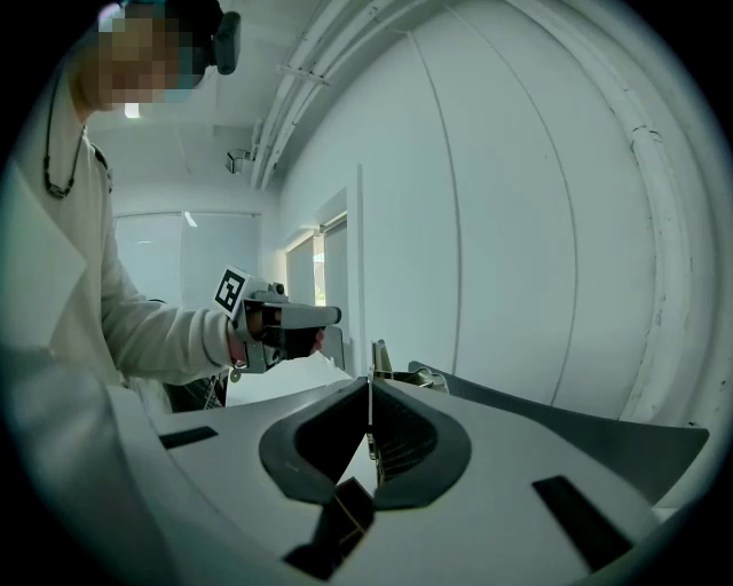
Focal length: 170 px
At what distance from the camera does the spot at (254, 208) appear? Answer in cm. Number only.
219.6

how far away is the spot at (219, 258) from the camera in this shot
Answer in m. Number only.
2.014

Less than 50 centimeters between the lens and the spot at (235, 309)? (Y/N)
Y.

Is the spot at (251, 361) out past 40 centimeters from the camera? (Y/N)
N.

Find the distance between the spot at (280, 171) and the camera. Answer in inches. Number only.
89.7

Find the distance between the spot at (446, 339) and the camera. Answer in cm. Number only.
51.5

